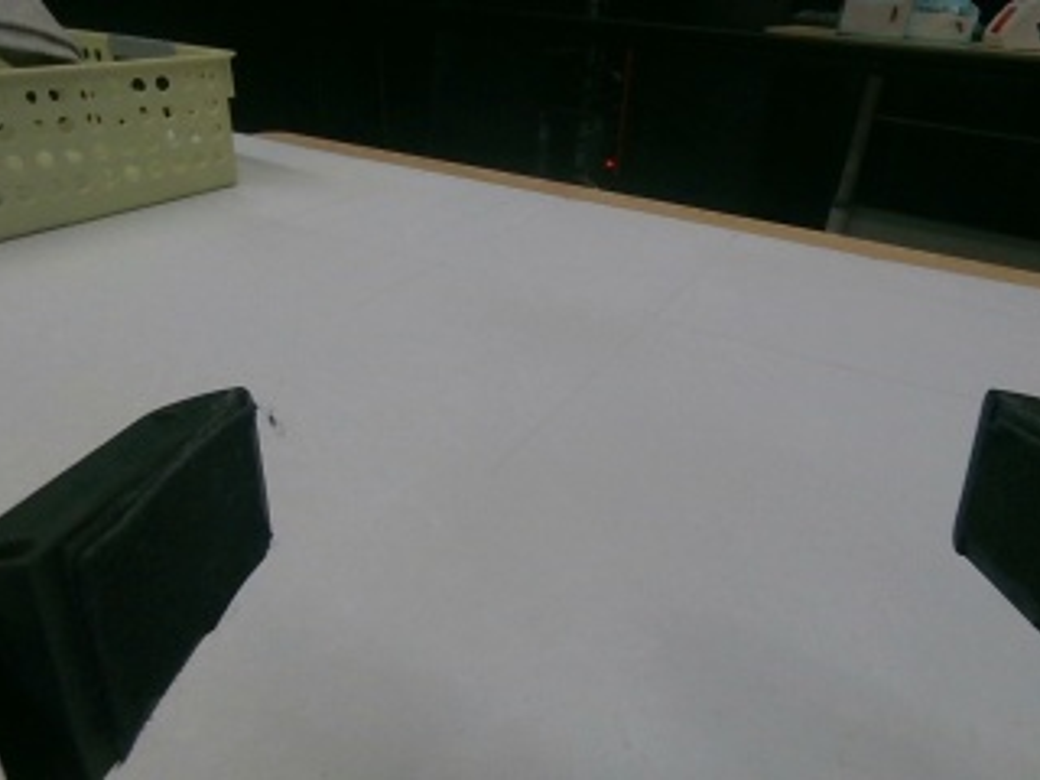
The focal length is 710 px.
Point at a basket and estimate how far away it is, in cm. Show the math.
Location: (8, 147)
Edges: (26, 71), (60, 223)
Size in pixels = sqrt((60 - 26)**2 + (223 - 71)**2) = 156 px
True size ~ 7.7 cm
Depth = focal length * true size / size in pixels = 710 * 7.7 / 156 = 35.0 cm
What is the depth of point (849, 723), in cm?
15.3
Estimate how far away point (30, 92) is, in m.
0.362
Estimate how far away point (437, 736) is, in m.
0.146
